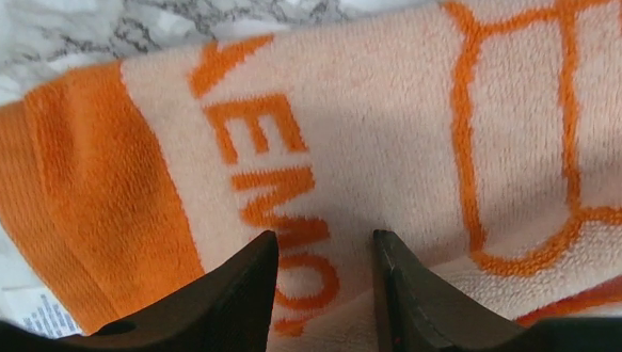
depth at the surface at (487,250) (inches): 5.6
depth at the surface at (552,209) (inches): 5.2
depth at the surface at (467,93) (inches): 4.9
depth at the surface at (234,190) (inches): 6.0
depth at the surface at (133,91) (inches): 5.8
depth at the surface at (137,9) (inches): 5.8
